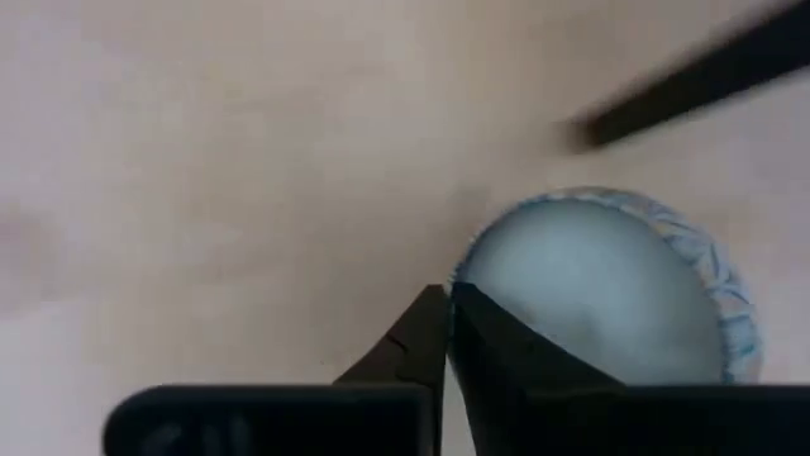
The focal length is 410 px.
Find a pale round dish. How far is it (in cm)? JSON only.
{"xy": [591, 261], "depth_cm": 12.0}
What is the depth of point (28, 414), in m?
0.122
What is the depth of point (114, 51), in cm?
12.1
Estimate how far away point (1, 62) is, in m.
0.120
